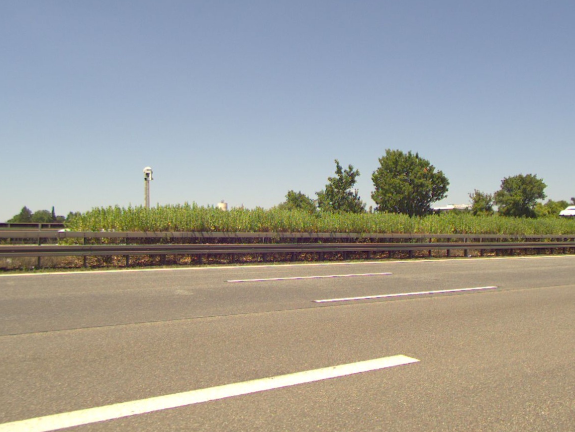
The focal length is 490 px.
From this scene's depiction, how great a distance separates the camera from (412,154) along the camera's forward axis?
2264 inches

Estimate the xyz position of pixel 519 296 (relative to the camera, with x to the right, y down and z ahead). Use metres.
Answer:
(5.01, 1.66, 10.89)

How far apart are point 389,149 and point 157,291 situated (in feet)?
162

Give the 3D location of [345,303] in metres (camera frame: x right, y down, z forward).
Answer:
(1.06, 1.57, 9.21)

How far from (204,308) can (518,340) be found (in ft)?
15.7

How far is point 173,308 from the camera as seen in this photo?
27.0ft

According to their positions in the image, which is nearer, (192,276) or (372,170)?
(192,276)

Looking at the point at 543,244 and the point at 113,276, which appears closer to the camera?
the point at 113,276

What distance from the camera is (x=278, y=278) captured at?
508 inches

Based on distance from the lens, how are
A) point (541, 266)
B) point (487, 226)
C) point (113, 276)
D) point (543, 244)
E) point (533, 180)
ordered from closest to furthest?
point (113, 276)
point (541, 266)
point (487, 226)
point (543, 244)
point (533, 180)

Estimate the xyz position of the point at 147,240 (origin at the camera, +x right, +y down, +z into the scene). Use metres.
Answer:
(-5.17, 0.86, 17.95)

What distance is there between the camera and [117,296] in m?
9.27

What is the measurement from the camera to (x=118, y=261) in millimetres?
16097

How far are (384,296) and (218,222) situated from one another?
29.5 ft

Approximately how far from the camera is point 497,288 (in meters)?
11.9

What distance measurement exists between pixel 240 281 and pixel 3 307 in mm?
5502

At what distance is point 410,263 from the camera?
18.4 meters

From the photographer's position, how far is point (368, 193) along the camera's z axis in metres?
57.3

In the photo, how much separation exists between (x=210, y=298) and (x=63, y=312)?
8.95 ft

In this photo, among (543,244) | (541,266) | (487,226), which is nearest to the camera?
(541,266)

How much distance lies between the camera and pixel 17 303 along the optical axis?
8.22 metres

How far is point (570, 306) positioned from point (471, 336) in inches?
160

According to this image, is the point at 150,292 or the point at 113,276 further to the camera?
the point at 113,276
